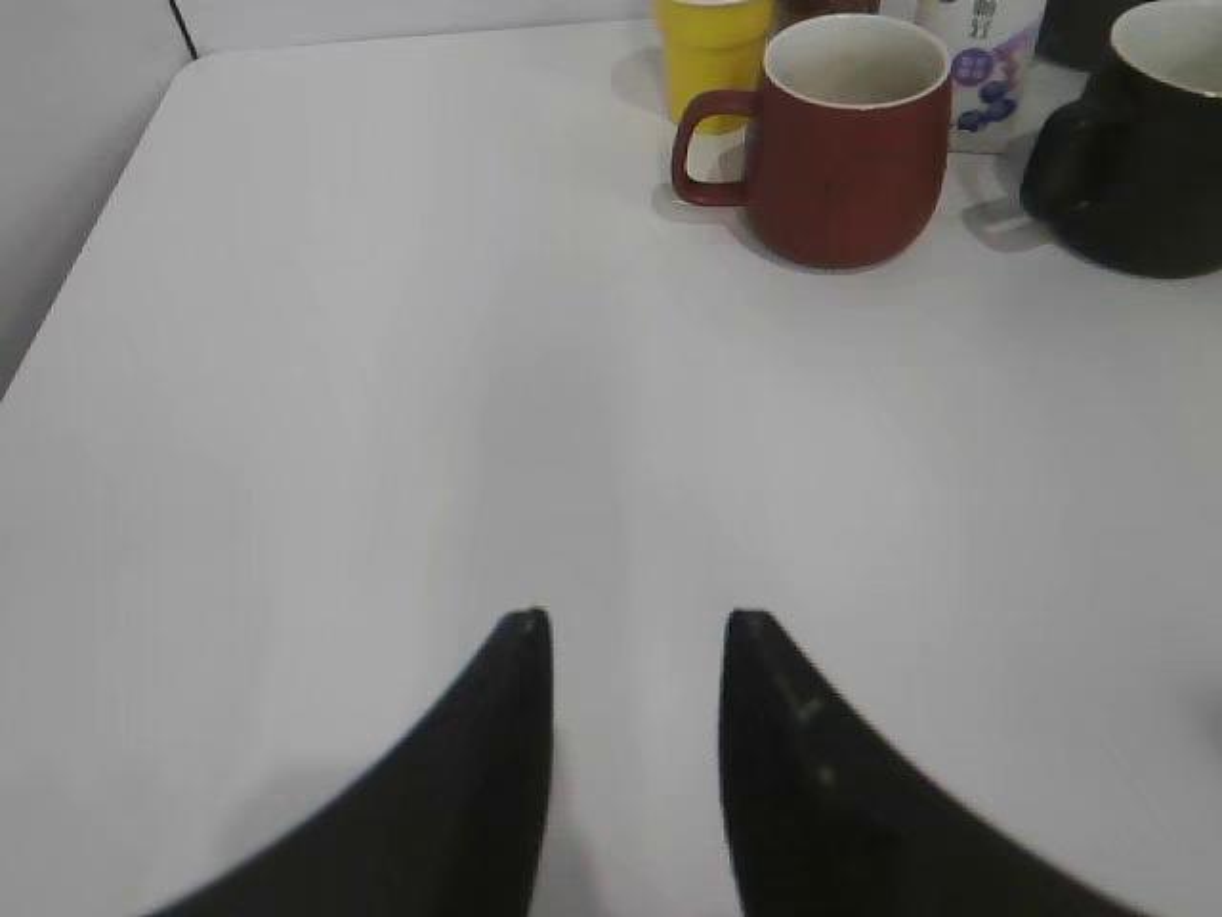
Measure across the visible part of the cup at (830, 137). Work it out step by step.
True size ≈ 11.3 cm
Edge pixels: (688, 109), (945, 160)
Apparent size = √((945 - 688)² + (160 - 109)²) = 262 px
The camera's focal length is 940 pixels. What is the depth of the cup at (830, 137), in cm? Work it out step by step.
Depth = focal length × true size / apparent size = 940 × 11.3 / 262 = 40.5 cm
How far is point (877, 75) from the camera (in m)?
0.42
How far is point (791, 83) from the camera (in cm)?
42.8
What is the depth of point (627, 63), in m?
0.57
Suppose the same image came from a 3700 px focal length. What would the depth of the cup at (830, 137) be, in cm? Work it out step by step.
Depth = focal length × true size / apparent size = 3700 × 11.3 / 262 = 159.6 cm
